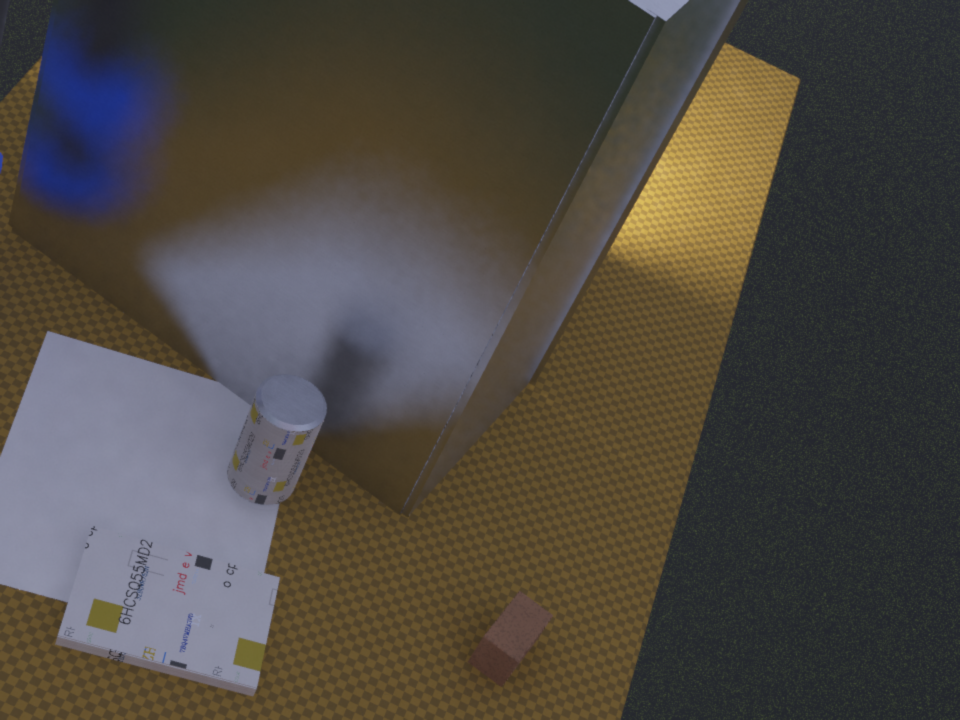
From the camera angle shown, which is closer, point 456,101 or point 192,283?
point 456,101

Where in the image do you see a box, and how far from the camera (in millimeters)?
[510, 638], 1576 millimeters

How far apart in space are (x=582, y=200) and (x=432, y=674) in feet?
1.514

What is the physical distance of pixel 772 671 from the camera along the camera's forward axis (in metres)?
2.714

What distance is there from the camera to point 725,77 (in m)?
2.366

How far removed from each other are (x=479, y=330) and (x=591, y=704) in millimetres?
378

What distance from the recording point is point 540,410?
6.037ft

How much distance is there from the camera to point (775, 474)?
3002 millimetres

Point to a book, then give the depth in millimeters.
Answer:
(169, 611), 1513 millimeters

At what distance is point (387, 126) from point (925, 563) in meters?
1.845

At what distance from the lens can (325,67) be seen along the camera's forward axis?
143.3cm

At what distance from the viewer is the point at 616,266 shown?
203.3 centimetres

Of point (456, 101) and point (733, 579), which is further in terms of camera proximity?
point (733, 579)

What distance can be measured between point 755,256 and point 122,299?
6.175 ft

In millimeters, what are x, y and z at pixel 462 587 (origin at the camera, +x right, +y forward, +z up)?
(-17, 1653, -216)

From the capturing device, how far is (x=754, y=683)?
2686 mm

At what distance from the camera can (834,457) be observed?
10.106 feet

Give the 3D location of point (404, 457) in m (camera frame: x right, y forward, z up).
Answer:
(-0.071, 1.637, -0.092)
